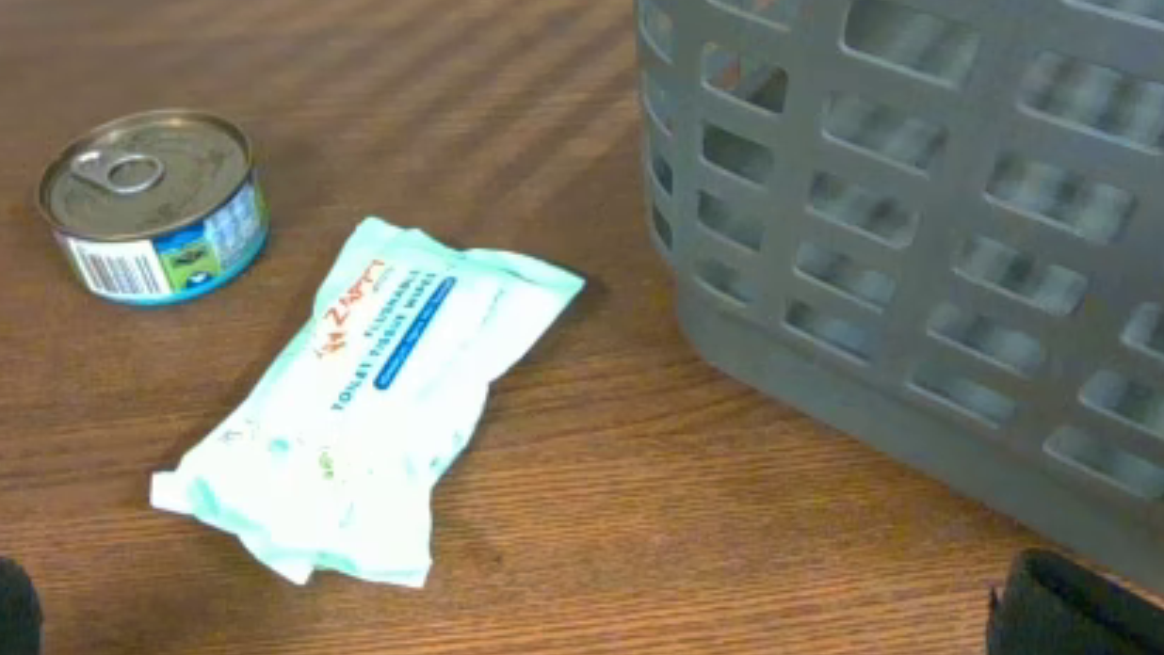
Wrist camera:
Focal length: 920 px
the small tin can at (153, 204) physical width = 7 cm
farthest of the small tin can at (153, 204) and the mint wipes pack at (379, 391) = the small tin can
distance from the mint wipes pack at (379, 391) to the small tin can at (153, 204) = 12 cm
